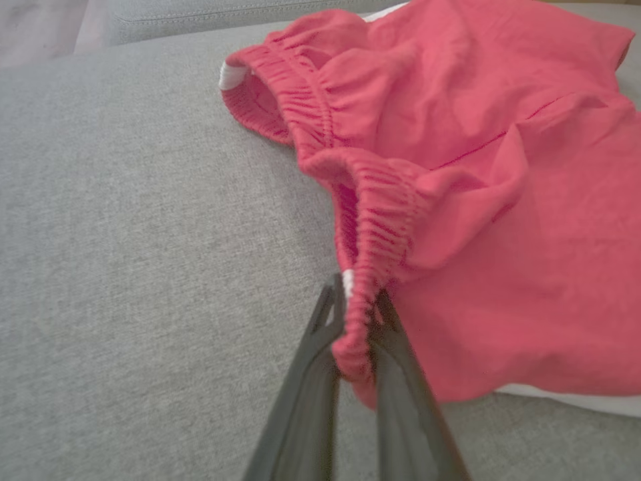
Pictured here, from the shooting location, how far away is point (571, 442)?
0.103m

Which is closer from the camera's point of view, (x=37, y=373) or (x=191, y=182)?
(x=37, y=373)

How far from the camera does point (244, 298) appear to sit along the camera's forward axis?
13.2 cm

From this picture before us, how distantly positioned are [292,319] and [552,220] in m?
0.128

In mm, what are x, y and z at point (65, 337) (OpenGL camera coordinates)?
(-95, -36, -126)

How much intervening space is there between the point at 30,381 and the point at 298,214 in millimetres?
117

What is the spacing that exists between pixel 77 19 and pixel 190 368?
1753 millimetres

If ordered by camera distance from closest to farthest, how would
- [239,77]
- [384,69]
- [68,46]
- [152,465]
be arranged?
[152,465] < [384,69] < [239,77] < [68,46]

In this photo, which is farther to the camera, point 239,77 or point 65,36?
point 65,36

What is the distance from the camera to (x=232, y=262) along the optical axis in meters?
0.142

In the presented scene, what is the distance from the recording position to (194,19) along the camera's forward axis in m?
0.443

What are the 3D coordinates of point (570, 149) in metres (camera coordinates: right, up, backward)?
(0.135, 0.049, -0.163)

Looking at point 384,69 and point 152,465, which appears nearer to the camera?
point 152,465

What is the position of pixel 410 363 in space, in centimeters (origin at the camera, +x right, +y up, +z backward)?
(1.9, -2.6, -6.7)

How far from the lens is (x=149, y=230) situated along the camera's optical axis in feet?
0.502

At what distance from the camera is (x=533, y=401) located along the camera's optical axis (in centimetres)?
11.0

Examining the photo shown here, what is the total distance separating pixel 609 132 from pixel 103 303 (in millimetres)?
264

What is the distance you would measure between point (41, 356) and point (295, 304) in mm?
93

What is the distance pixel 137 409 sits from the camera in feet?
0.366

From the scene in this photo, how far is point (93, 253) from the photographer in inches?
5.78

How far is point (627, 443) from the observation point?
0.102 meters

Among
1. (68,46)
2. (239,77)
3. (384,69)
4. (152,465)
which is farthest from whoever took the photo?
(68,46)
